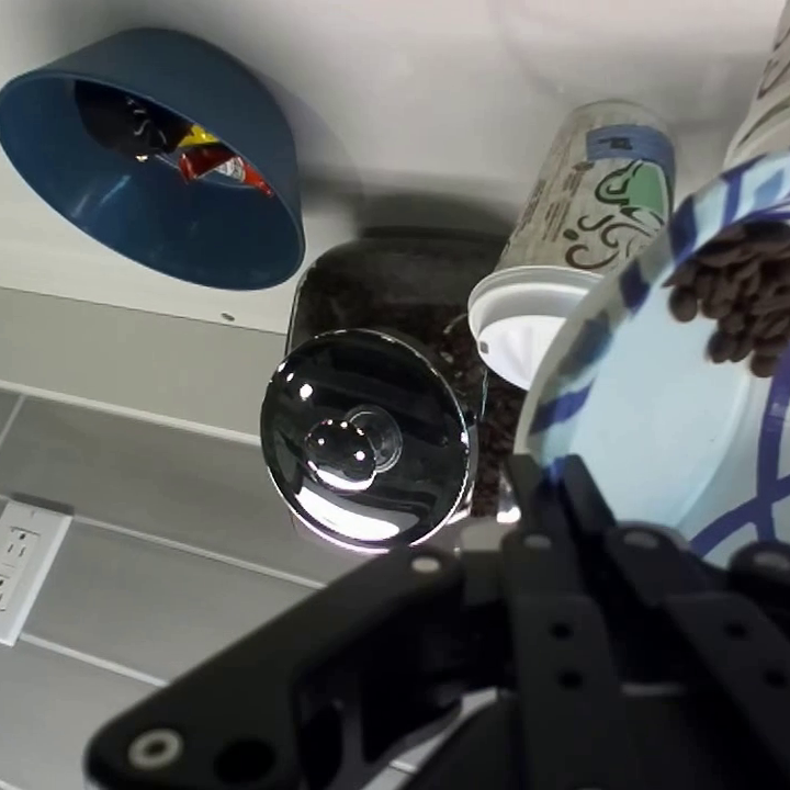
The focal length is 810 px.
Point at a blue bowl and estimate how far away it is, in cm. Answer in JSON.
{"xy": [210, 232], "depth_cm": 52.1}
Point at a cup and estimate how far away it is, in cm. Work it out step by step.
Pixel: (600, 206)
Edge pixels: (502, 378), (648, 111)
Span in the image = √((648 - 502)² + (378 - 111)²) = 304 px
Physical span ≈ 14.1 cm
Depth = focal length × physical span / span in the image = 810 × 14.1 / 304 = 37.6 cm
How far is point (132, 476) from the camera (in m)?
0.69
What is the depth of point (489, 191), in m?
0.47
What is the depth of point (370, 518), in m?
0.46
